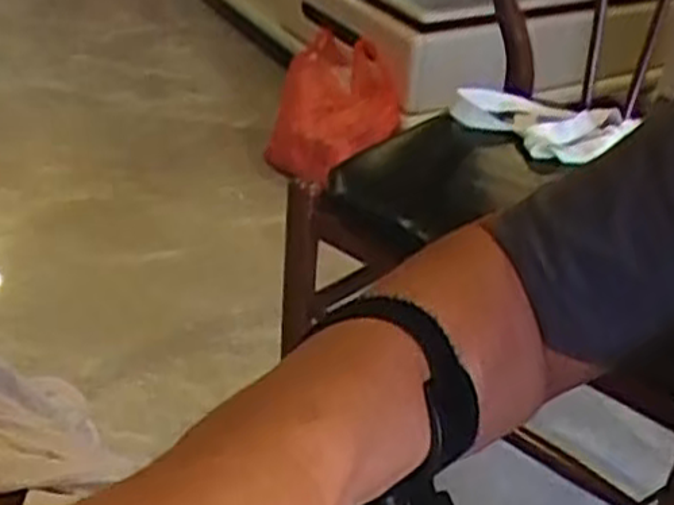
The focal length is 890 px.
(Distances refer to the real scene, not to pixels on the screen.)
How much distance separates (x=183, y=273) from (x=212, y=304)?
0.07 meters

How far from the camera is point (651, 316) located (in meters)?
0.33

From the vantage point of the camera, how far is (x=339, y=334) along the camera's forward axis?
30.1 centimetres

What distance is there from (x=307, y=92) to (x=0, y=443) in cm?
78.8

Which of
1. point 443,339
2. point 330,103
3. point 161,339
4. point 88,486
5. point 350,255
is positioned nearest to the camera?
point 443,339

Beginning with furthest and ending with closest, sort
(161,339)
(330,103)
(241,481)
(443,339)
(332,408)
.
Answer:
1. (330,103)
2. (161,339)
3. (443,339)
4. (332,408)
5. (241,481)

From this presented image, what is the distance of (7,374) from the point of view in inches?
33.35

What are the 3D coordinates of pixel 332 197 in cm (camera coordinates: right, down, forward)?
(-0.4, -5.3, 86.7)

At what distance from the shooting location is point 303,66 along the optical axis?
4.689 ft

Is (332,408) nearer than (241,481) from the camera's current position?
No

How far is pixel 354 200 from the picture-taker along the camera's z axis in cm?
82.5

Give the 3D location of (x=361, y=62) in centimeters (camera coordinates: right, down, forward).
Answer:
(4.1, -31.7, 148.5)

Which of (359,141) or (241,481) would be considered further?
(359,141)

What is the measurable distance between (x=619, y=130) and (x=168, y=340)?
25.82 inches

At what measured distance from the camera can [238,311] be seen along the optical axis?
128.0 cm

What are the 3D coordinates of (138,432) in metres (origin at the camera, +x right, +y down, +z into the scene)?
(-0.252, 0.229, 1.123)

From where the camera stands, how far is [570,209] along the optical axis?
1.093 ft

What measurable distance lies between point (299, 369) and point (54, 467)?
606 millimetres

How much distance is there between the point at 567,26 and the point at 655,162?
1306mm

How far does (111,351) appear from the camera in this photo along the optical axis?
119.7 centimetres

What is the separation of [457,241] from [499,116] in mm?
619

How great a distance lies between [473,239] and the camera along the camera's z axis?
0.37 metres
